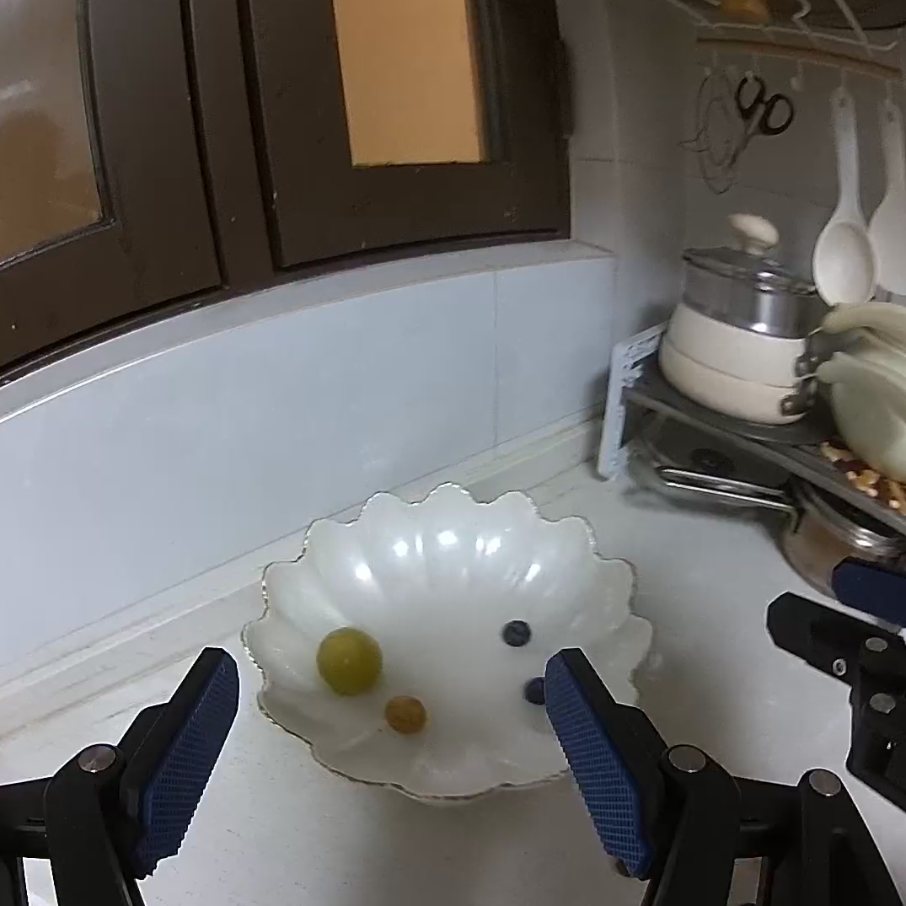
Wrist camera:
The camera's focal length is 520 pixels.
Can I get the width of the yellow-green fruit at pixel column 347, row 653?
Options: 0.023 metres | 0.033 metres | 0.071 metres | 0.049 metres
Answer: 0.049 metres
